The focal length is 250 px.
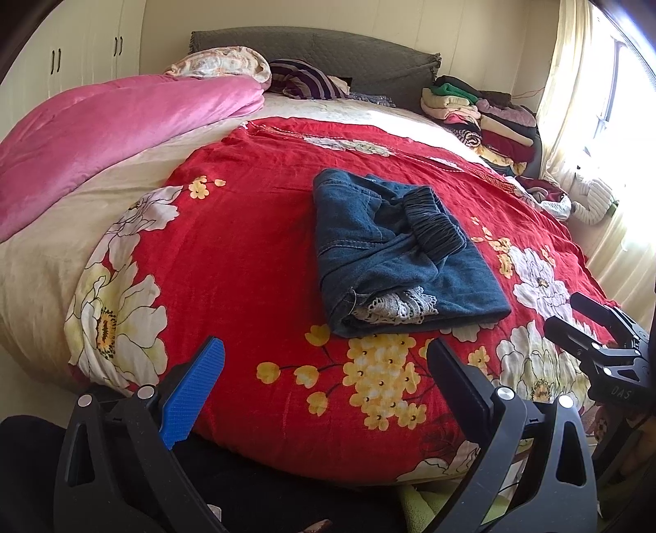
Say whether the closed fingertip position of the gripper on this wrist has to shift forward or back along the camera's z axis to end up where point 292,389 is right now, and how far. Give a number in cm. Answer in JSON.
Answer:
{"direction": "forward", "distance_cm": 3.1}

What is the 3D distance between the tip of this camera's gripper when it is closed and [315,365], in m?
0.055

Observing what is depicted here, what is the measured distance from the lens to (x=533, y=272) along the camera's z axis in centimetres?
28.8

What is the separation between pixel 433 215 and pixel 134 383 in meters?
0.288

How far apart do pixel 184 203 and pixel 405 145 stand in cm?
61.2

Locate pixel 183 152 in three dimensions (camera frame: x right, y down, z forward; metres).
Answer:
(-0.301, -0.249, 0.428)

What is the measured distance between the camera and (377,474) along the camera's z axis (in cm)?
14.8

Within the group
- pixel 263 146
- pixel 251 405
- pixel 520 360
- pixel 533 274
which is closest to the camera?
pixel 251 405

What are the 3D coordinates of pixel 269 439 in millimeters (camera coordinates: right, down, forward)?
(-40, 121, 147)

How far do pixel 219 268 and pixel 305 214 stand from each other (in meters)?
0.117

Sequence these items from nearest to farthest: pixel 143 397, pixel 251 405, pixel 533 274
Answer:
pixel 143 397 < pixel 251 405 < pixel 533 274

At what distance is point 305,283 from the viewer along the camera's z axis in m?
0.216

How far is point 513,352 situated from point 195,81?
964mm

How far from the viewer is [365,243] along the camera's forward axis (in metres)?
0.195

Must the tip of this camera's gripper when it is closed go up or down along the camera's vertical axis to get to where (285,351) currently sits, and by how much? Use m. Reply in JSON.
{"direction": "down", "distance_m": 0.025}

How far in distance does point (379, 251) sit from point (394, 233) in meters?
0.045

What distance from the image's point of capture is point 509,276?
0.876ft

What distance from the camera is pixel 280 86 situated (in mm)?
1269

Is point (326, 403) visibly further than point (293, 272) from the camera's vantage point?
No

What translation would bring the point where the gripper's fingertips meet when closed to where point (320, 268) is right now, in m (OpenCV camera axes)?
(-0.004, -0.036, 0.055)

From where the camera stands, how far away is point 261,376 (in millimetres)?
164

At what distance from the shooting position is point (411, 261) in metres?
0.180

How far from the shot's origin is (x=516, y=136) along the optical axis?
1.275 metres

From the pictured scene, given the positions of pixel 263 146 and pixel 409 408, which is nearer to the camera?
pixel 409 408

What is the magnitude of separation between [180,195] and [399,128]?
910 mm

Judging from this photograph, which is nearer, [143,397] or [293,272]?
[143,397]

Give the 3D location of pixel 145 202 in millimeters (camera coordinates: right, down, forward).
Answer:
(-212, -80, 232)
